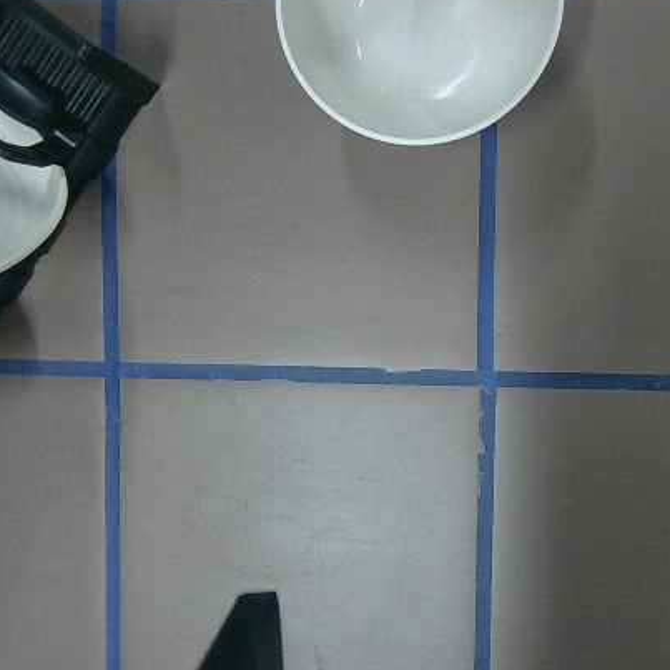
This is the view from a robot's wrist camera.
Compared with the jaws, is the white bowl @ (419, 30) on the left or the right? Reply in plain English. To center on the white bowl @ (419, 30), the arm must translate left.
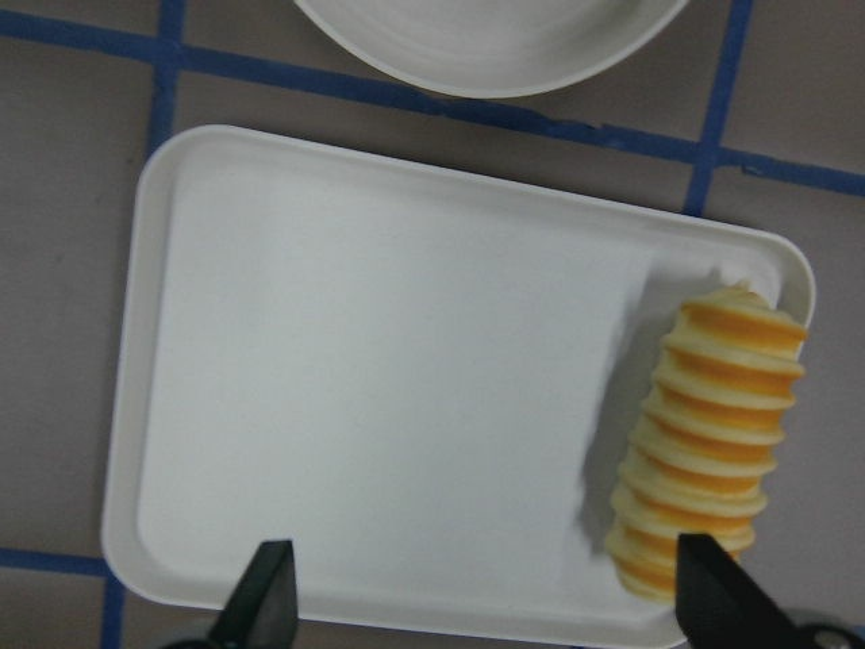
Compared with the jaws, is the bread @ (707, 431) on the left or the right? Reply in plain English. To center on the bread @ (707, 431), the arm must translate right.
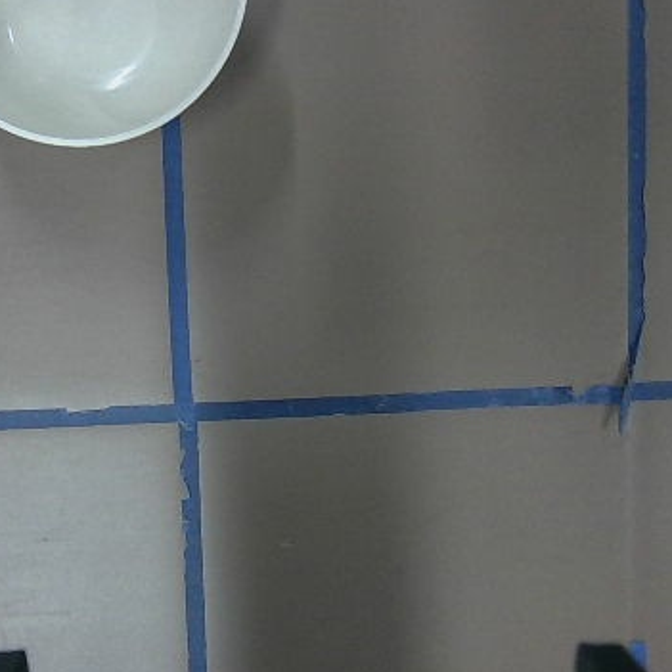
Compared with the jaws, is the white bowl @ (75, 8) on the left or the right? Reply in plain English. To center on the white bowl @ (75, 8), the arm must translate left.
